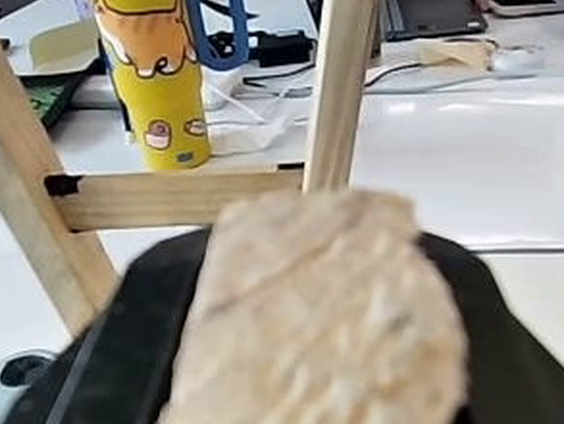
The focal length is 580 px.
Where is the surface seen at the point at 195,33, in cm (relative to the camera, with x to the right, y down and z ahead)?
(-7.8, -16.1, 53.3)

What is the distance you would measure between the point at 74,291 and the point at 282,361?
9.00 inches

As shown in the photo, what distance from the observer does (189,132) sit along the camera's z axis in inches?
22.15

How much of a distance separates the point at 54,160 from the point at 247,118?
407mm

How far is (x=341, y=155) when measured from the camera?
0.22 metres

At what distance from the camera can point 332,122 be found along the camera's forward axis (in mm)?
215

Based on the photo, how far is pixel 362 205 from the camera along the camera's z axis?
0.08 m

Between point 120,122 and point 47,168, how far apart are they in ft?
1.52

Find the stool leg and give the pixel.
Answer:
(345, 49)

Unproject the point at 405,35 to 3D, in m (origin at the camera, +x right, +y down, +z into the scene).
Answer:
(0.176, -0.252, 0.839)

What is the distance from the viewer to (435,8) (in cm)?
92.5

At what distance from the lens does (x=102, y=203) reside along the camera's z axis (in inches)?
10.31

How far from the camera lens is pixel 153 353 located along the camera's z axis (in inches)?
2.69

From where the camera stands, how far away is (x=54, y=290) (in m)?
0.27

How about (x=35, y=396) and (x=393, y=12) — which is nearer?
(x=35, y=396)

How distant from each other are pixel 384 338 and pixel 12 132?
22.3 cm

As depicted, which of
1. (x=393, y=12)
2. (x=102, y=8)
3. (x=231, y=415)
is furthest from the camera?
(x=393, y=12)
